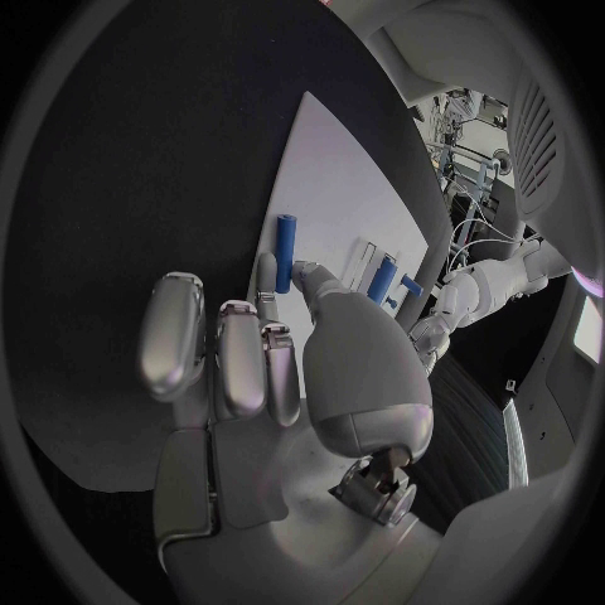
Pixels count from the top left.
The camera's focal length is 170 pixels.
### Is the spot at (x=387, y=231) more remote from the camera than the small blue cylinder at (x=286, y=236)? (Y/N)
Y

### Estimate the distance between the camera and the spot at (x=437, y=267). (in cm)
48.9

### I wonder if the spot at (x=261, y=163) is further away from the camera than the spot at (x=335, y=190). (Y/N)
N

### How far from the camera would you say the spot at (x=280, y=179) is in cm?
11.0

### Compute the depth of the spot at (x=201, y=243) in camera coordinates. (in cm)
10.3

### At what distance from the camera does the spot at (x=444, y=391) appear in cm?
130.2

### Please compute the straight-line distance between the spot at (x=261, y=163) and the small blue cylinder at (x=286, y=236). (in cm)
4.5

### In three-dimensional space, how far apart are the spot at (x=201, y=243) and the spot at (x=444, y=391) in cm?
216.2

